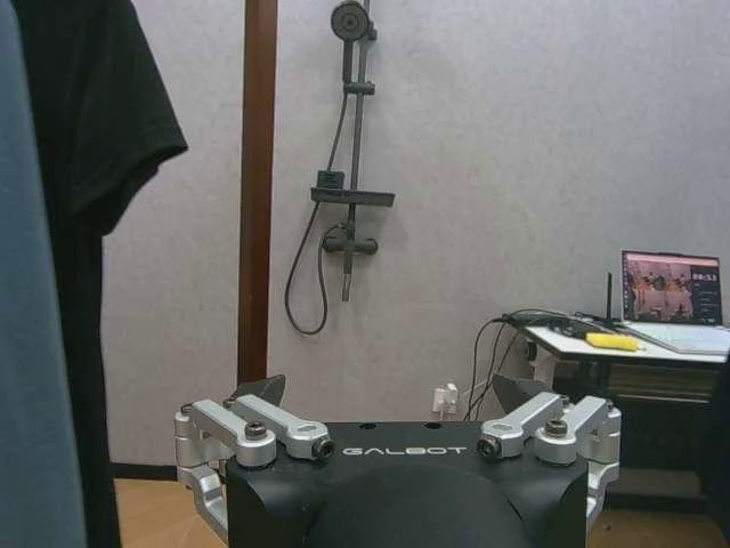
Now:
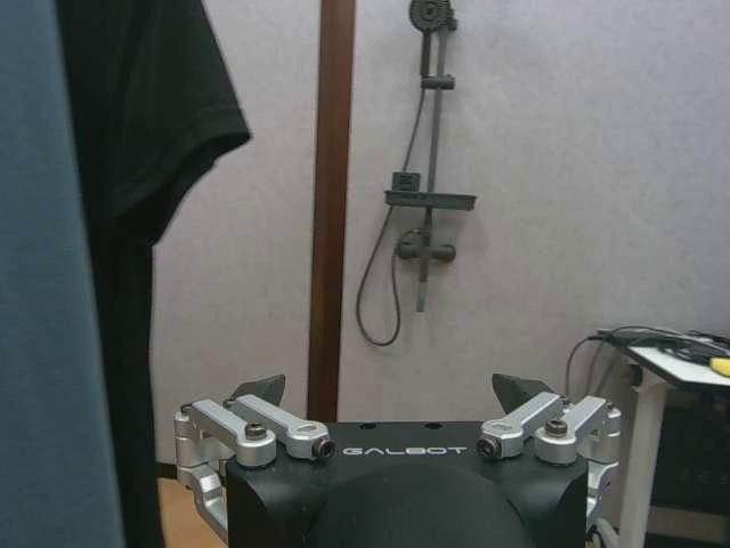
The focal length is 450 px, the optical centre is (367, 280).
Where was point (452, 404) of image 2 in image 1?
[376, 386]
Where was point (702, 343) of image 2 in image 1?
[584, 322]
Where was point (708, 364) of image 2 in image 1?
[584, 338]
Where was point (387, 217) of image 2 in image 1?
[313, 213]
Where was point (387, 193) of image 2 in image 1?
[313, 190]
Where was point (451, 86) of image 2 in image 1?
[371, 91]
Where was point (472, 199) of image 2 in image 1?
[392, 196]
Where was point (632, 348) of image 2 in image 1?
[528, 328]
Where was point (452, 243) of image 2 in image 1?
[374, 237]
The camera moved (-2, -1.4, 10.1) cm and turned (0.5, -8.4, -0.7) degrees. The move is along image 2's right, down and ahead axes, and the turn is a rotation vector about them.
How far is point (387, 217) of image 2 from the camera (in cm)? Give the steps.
In image 1: (313, 213)
Lens distortion: small
Corrected for the turn = (313, 213) rotated by (-0.5, 8.4, 0.7) degrees = (380, 217)
Shift in x = 380 - 387 = -7 px, too small to triangulate
Estimated depth ≈ 147.0 cm
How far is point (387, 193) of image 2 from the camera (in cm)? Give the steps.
In image 1: (313, 190)
Lens distortion: small
Corrected for the turn = (313, 190) rotated by (-0.5, 8.4, 0.7) degrees = (380, 194)
Shift in x = 380 - 387 = -7 px, too small to triangulate
Estimated depth ≈ 134.3 cm
